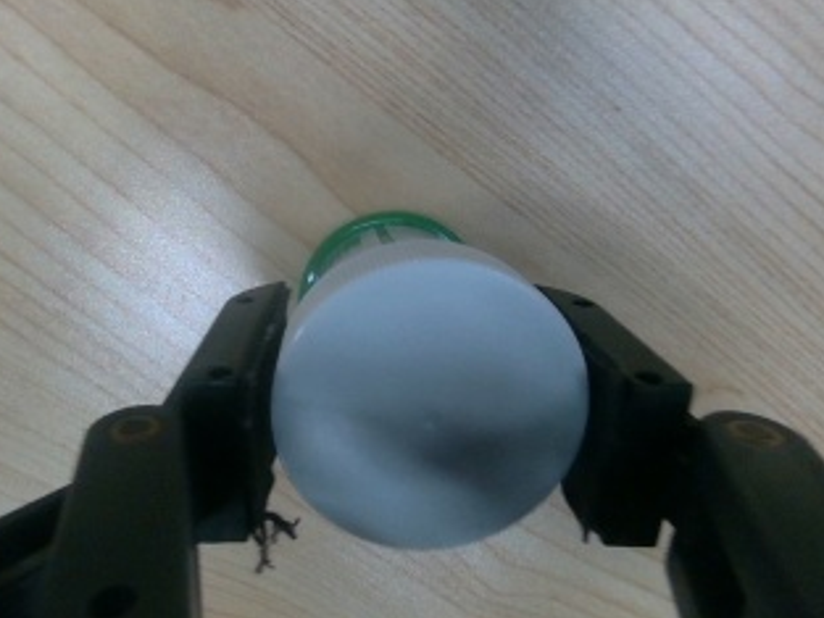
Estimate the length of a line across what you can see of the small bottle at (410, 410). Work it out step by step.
Actual size ≈ 4.2 cm
Opposite edges: (340, 523), (502, 265)
Size in the image = √((502 − 340)² + (523 − 265)²) = 305 px
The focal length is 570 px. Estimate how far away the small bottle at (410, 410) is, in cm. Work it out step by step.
Distance from the camera = focal length × actual size ÷ size in the image = 570 × 4.2 ÷ 305 = 7.8 cm
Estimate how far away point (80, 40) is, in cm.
10.8
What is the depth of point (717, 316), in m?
0.128
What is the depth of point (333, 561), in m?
0.142
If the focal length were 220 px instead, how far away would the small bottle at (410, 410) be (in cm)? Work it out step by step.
Distance from the camera = focal length × actual size ÷ size in the image = 220 × 4.2 ÷ 305 = 3.0 cm
